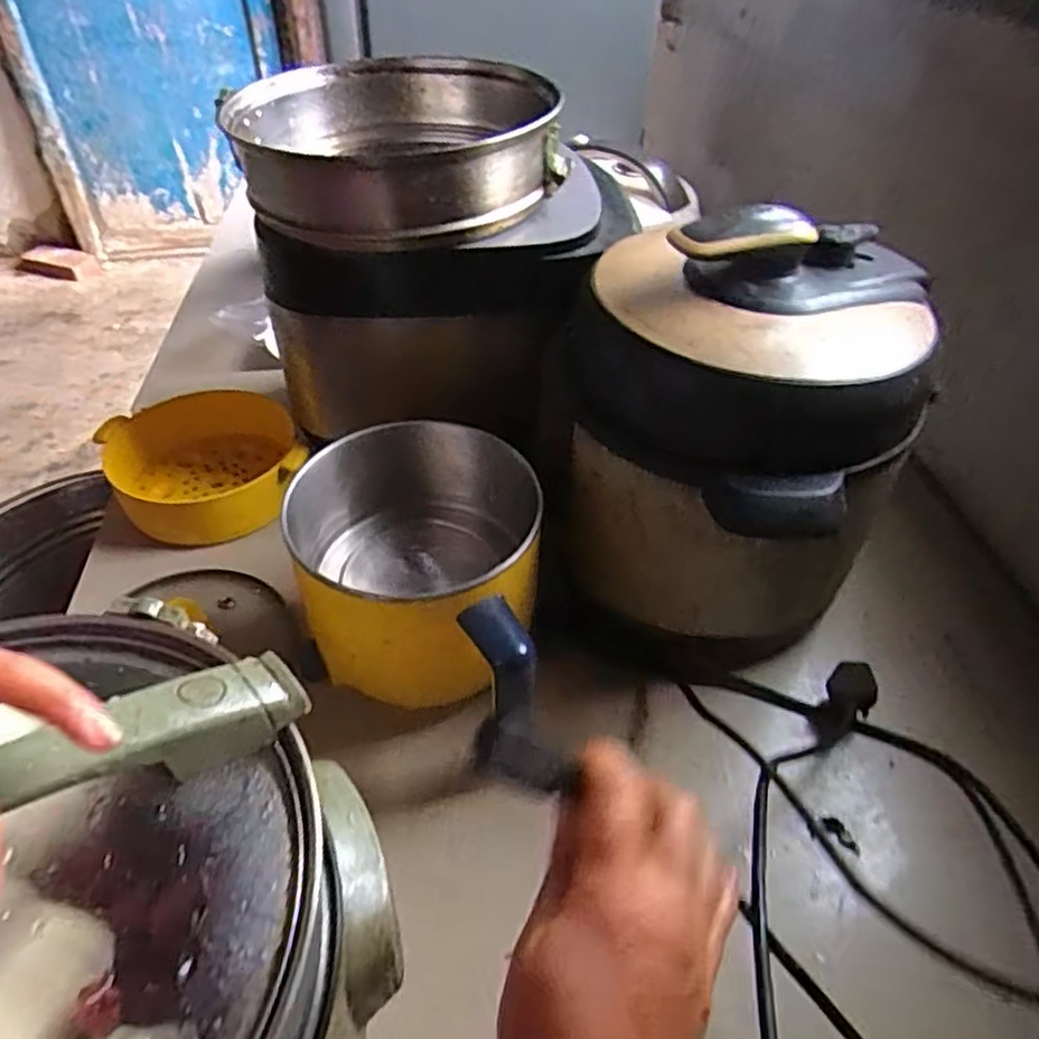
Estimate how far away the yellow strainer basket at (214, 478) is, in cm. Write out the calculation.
Opposite edges: (101, 456), (308, 456)
Physical size ≈ 19.4 cm
Apparent size = 308 - 101 = 207 px
Focal length ≈ 740 px
Distance from the camera = focal length × physical size / apparent size = 740 × 19.4 / 207 = 69.4 cm
